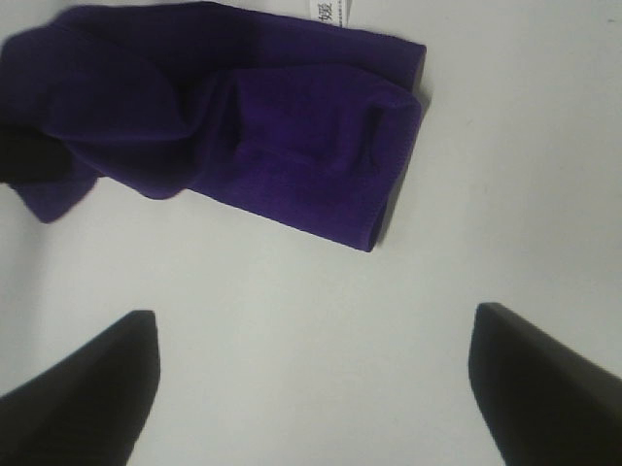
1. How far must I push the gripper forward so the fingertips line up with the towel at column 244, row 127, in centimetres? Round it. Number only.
22
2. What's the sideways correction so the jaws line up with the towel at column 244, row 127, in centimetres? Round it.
left: 4
